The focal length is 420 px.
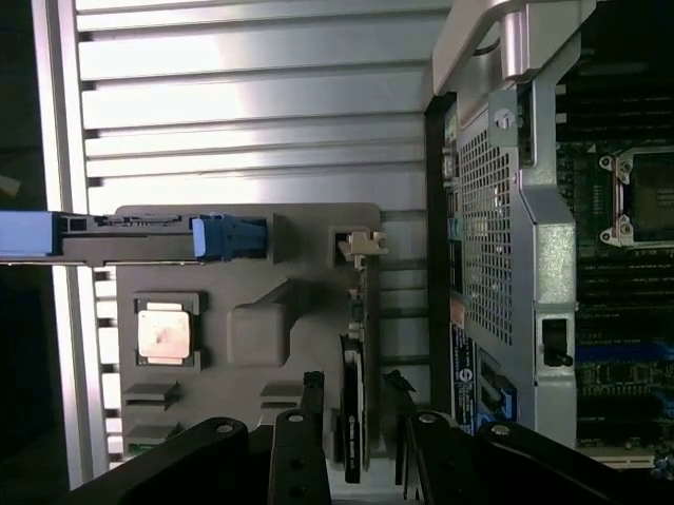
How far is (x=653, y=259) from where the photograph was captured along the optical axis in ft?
1.02

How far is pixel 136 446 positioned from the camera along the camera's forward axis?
0.33 m

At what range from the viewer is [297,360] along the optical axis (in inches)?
13.36

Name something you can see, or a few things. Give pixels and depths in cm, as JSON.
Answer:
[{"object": "gpu", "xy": [352, 423], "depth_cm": 26.4}, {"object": "holder tray", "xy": [264, 337], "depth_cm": 19.9}]

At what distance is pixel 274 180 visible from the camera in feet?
1.11

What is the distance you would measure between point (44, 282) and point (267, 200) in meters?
1.21

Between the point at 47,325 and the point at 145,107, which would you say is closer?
the point at 145,107

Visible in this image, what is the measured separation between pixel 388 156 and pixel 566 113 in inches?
5.26

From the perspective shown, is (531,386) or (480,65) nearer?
(531,386)

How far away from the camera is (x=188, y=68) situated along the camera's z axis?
0.34 metres

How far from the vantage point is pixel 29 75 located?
111.8 cm

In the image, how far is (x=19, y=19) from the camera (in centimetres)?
112.1

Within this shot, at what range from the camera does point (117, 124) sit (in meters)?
0.34

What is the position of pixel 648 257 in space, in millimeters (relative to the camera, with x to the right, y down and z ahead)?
(235, 4, 310)

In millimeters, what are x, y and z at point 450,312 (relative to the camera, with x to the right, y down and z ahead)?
(87, 46, 315)

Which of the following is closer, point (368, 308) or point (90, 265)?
point (90, 265)

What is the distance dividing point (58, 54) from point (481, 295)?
387mm

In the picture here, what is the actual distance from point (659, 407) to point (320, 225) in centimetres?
29.9
